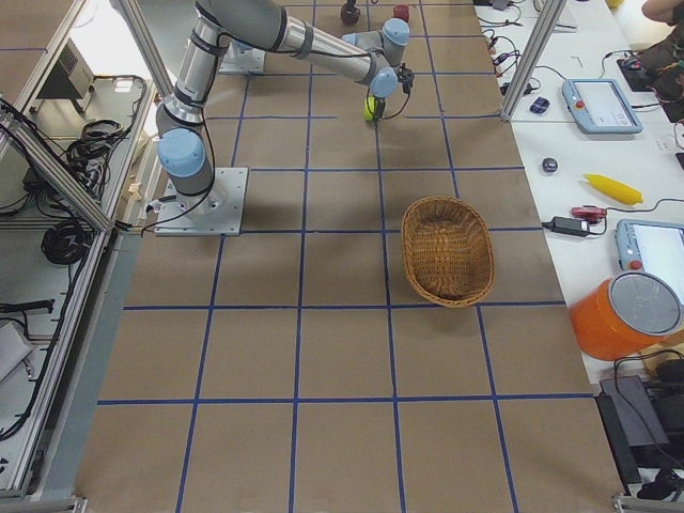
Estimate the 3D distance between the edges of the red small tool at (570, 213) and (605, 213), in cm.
10.2
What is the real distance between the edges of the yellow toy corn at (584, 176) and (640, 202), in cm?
18.8
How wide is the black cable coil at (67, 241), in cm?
22.2
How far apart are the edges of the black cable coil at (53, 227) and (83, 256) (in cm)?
23.3
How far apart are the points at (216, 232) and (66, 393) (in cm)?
119.9
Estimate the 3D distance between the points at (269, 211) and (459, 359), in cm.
69.0
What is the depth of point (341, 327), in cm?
103.5
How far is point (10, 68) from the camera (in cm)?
151.6
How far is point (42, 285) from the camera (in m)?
1.825
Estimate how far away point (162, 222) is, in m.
1.178
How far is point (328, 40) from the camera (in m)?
0.919
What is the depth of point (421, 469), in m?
0.871
